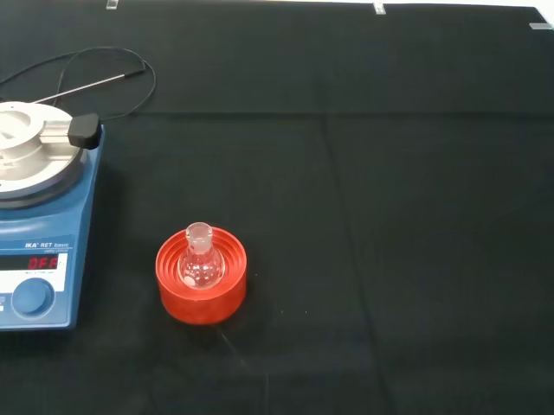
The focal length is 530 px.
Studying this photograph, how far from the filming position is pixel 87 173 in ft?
1.991

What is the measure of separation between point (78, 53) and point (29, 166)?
1.210 ft

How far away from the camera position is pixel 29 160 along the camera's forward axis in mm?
548

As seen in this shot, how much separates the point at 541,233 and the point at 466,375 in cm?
24.0

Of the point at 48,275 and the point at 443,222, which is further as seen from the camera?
the point at 443,222

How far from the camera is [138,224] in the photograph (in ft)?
2.079

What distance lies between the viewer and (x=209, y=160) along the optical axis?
0.714 meters

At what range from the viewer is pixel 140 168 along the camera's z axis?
0.695 m

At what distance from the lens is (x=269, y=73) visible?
857mm

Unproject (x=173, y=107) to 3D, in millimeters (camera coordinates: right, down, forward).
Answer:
(-155, -149, 781)

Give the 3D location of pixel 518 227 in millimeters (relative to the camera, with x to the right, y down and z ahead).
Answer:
(304, 25, 677)

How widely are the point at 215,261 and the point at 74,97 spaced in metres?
0.394

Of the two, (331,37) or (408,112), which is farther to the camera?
(331,37)

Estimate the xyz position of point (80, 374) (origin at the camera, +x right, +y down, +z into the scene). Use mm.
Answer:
(-190, 160, 510)

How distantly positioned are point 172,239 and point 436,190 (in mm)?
359

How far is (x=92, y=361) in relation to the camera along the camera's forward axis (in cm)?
51.8

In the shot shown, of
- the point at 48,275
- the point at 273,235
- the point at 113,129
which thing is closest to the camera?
the point at 48,275

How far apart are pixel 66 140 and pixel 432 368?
453mm

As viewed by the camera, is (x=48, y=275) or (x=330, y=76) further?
(x=330, y=76)

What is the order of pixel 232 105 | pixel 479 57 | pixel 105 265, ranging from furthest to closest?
pixel 479 57 > pixel 232 105 > pixel 105 265

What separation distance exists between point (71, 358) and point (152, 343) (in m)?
0.077

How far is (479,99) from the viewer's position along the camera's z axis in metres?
0.852

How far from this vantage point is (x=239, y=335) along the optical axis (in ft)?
1.802
